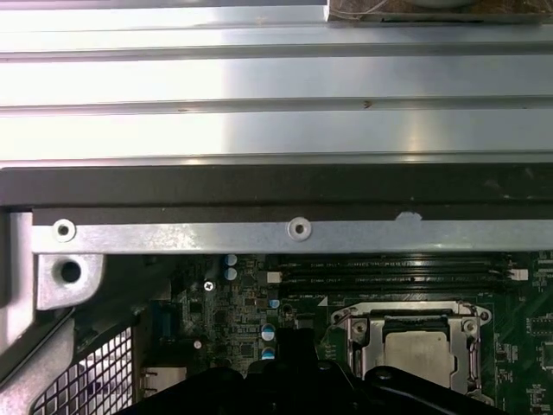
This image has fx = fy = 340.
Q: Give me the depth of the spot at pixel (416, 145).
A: 249 mm
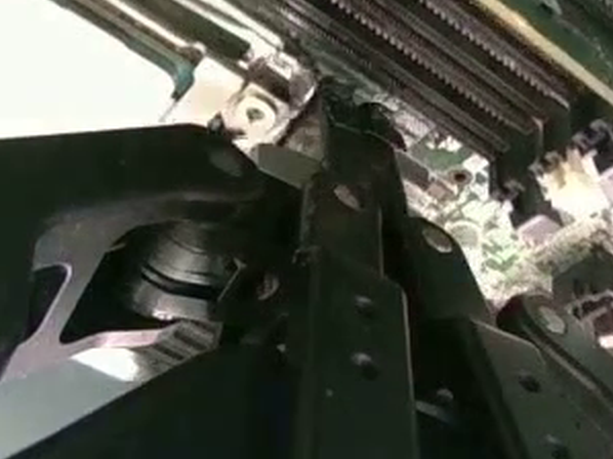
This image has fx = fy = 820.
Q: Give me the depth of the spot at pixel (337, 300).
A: 90 mm
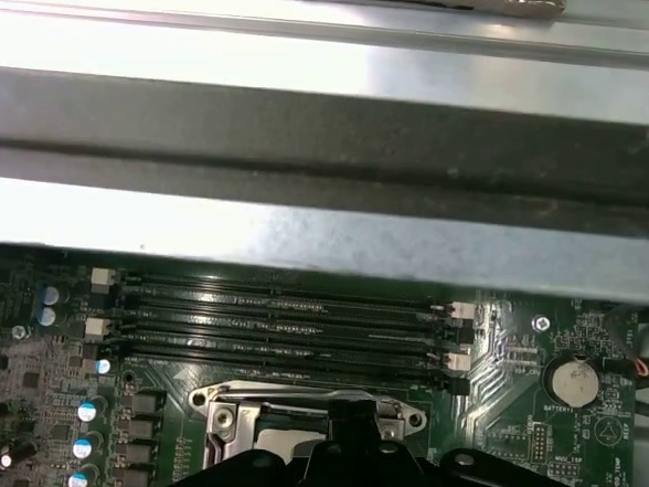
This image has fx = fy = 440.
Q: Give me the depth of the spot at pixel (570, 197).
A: 46 mm
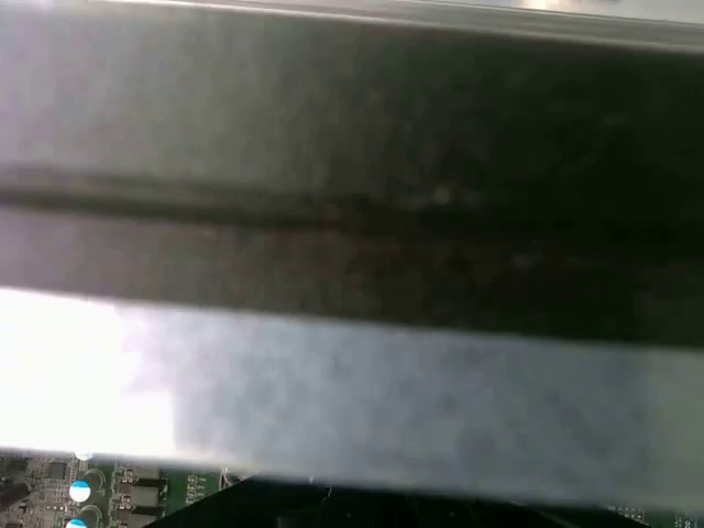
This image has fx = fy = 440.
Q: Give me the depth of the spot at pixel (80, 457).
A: 161 mm
